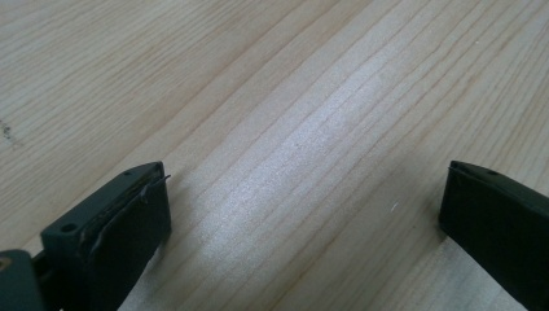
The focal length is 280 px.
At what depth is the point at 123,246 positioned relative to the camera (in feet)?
0.209

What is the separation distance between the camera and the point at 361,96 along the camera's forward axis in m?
0.112

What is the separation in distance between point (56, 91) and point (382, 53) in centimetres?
13.4

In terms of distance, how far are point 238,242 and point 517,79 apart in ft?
0.418

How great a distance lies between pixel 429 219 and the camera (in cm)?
9.8

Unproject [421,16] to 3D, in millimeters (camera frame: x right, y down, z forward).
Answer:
(64, -61, 123)

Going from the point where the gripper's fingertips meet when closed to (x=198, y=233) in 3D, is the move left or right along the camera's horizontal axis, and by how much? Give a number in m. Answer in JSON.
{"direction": "left", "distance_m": 0.036}

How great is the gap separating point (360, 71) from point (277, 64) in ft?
0.112

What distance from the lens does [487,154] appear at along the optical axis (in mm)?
104

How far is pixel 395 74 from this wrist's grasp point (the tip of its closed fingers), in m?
0.057

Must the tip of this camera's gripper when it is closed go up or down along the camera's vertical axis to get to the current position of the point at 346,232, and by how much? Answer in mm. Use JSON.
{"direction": "down", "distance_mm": 19}

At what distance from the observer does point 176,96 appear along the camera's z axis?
11.2 cm

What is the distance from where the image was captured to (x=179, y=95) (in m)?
0.112

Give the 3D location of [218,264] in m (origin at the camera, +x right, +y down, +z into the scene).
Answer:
(-0.019, 0.037, 0.094)

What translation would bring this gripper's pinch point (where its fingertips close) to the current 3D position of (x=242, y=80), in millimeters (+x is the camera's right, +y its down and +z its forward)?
(-23, -38, 0)

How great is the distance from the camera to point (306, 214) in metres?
0.099

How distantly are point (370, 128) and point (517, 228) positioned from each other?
5.5cm

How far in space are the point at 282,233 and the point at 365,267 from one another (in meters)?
0.030

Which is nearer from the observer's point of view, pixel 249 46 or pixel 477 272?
pixel 477 272

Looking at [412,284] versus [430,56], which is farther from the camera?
[430,56]

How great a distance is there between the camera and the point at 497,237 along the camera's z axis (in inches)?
2.65

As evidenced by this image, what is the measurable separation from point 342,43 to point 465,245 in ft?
0.285

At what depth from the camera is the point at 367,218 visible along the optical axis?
0.322ft

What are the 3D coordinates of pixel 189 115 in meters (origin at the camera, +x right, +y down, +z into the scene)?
(-0.033, -0.015, 0.110)
